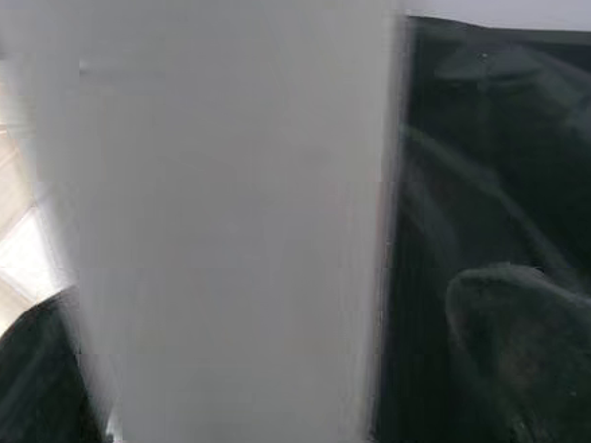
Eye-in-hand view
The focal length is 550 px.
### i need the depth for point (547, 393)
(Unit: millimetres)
73 millimetres

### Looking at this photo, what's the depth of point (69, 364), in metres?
0.066 metres

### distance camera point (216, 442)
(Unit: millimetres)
63 millimetres

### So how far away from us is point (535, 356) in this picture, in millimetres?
77 millimetres

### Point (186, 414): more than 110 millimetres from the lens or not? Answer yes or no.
no

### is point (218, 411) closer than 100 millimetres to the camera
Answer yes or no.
yes

